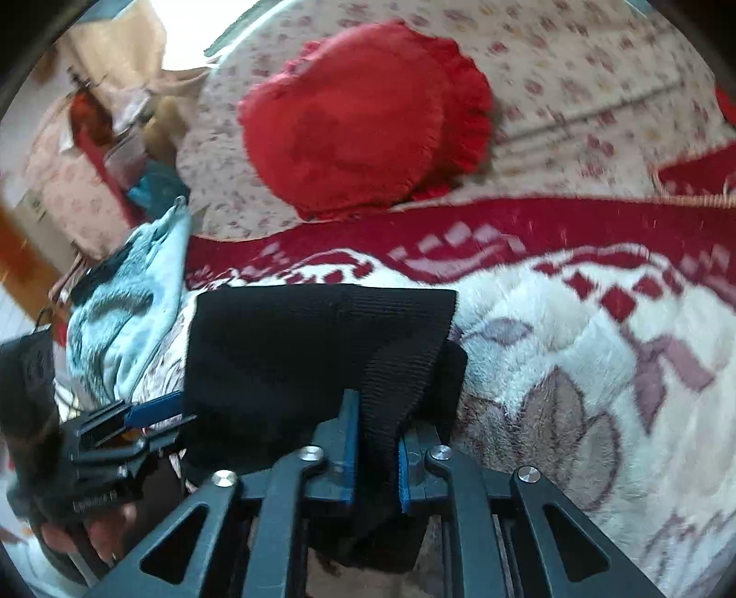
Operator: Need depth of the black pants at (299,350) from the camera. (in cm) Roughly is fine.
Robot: 14cm from the camera.
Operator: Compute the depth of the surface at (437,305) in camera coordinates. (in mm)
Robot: Around 120mm.
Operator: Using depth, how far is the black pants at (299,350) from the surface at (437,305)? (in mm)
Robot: It's about 71mm.
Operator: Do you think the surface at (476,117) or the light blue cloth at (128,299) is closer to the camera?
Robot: Going with the surface at (476,117).
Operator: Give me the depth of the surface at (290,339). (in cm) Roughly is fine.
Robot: 14cm.
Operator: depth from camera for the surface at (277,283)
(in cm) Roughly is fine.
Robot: It's roughly 32cm from the lens.
